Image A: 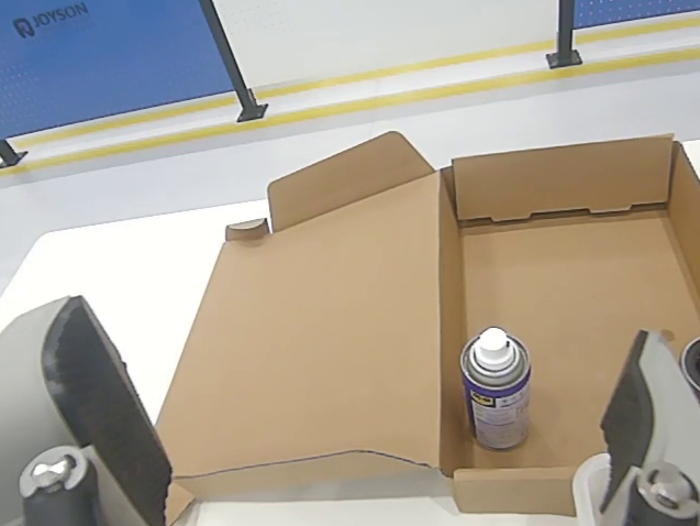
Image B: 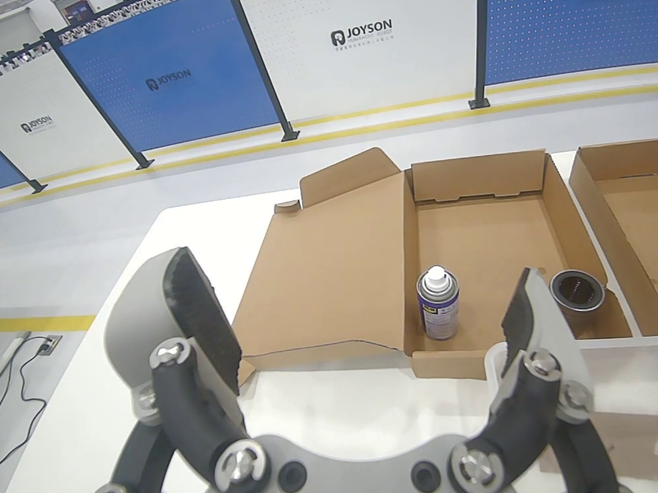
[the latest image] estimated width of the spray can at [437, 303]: 4.0 cm
